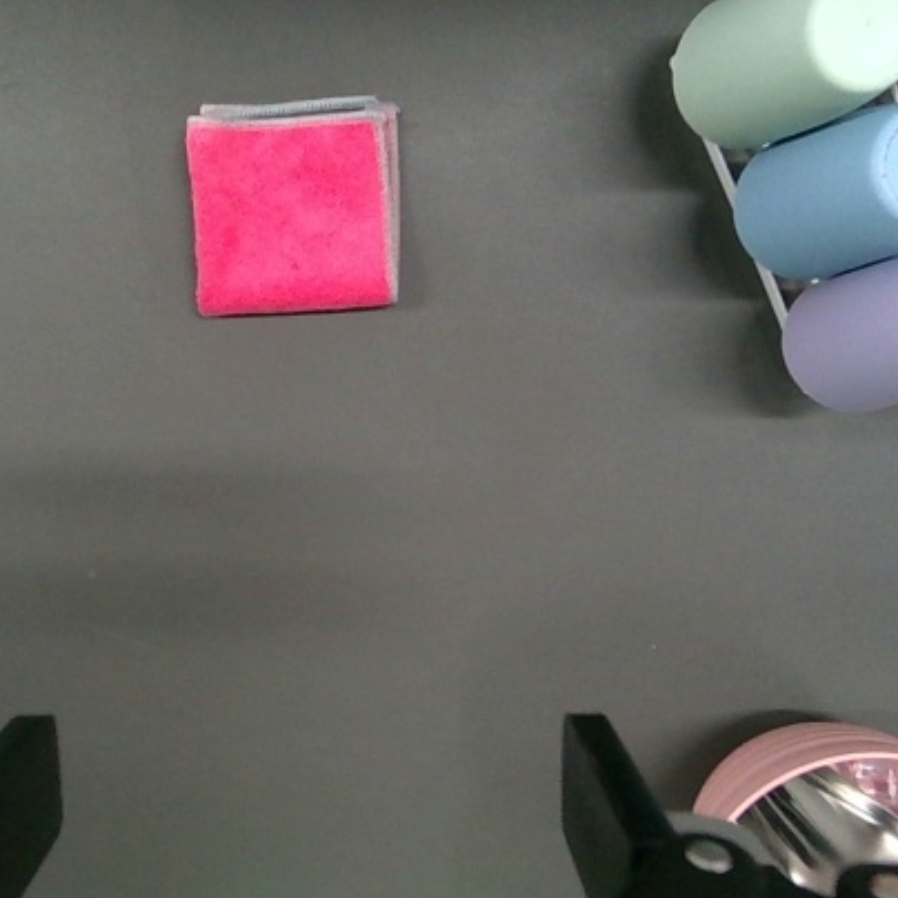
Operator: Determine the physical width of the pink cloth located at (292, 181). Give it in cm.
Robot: 11.8
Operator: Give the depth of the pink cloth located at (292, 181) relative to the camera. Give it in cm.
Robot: 49.8
